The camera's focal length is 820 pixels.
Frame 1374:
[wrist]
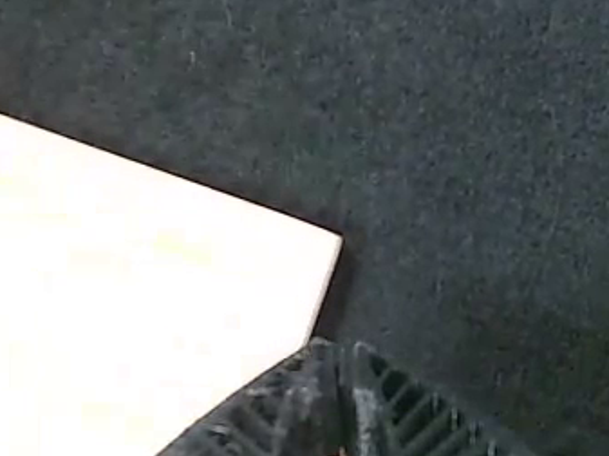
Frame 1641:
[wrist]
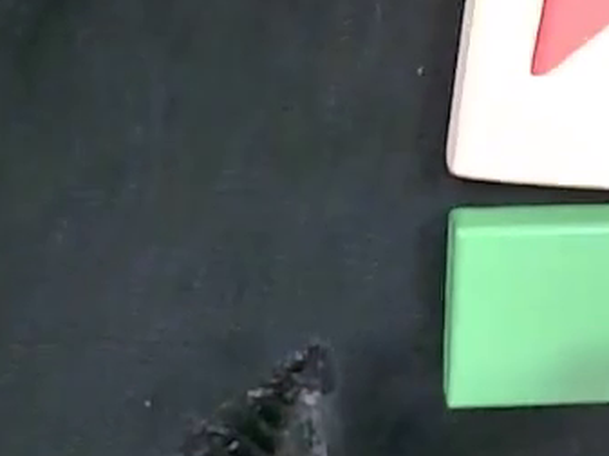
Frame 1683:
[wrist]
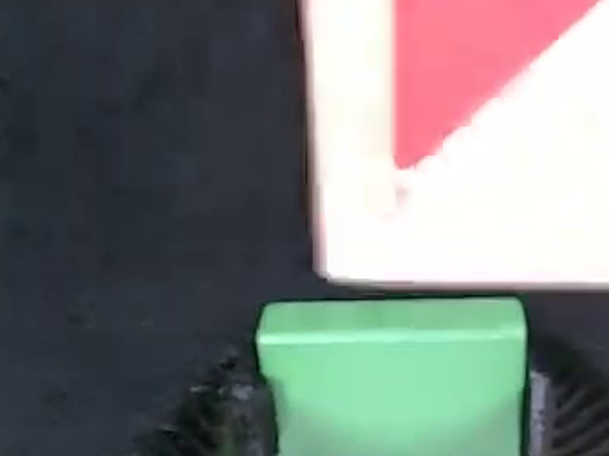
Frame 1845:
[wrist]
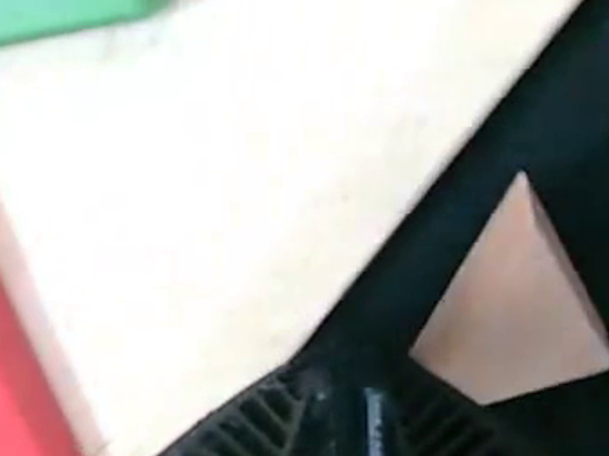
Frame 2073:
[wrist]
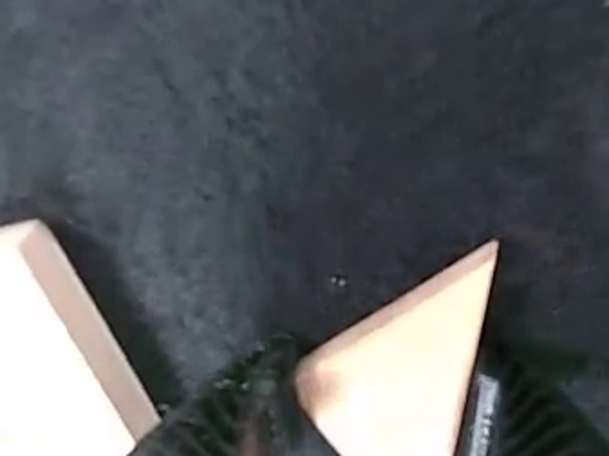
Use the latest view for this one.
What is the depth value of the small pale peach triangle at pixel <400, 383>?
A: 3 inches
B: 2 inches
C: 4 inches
C: 4 inches
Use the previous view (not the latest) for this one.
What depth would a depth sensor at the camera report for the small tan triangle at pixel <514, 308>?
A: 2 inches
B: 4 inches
B: 4 inches
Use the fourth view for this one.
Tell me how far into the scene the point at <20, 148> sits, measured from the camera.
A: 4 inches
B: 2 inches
A: 4 inches
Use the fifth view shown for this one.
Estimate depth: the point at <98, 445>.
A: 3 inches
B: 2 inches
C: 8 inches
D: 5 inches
D: 5 inches
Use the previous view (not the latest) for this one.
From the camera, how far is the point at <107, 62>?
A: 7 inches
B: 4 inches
B: 4 inches
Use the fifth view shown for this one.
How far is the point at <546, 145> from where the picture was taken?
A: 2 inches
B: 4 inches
B: 4 inches
